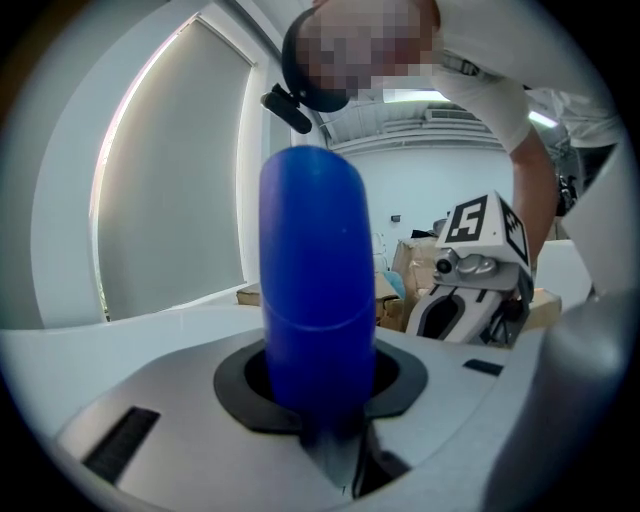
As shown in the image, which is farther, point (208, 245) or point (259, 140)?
point (259, 140)

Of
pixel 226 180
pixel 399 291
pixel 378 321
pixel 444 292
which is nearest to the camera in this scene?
pixel 444 292

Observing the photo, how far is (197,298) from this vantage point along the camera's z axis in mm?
633

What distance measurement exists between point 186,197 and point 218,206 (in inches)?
7.78

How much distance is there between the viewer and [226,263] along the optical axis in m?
0.816

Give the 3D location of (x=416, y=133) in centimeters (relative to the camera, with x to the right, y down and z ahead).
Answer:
(180.9, -225.0, 206.3)

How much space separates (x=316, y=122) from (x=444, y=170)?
2709mm

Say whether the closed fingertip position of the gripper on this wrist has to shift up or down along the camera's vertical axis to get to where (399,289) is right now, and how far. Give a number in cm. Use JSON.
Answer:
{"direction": "down", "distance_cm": 10.3}

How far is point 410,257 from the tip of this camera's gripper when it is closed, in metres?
0.765

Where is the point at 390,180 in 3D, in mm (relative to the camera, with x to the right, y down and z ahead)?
(1450, -1501, 2731)

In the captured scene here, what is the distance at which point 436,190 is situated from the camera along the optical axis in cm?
244.8

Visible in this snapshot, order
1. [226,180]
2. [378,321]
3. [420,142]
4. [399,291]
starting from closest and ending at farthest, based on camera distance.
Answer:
[378,321], [399,291], [226,180], [420,142]

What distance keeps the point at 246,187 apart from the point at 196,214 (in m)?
0.354

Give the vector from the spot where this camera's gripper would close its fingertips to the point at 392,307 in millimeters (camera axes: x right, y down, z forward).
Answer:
(158, 70, 203)

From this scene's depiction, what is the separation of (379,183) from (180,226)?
3.220 metres

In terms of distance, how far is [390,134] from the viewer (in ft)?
7.243

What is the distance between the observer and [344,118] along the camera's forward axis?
223.1 cm

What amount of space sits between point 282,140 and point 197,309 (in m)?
1.855

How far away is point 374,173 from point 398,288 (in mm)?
2984

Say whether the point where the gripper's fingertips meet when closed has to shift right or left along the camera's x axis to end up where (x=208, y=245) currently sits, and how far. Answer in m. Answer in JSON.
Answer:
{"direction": "left", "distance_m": 0.617}

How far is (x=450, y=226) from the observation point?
163 mm

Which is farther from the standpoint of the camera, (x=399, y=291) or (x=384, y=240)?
(x=384, y=240)

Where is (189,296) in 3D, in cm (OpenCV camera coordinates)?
(-64.6, 21.4, 59.3)

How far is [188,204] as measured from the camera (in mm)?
597

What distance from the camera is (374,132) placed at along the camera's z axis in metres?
2.409

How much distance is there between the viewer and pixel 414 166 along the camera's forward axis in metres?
2.536

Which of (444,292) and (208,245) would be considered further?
(208,245)
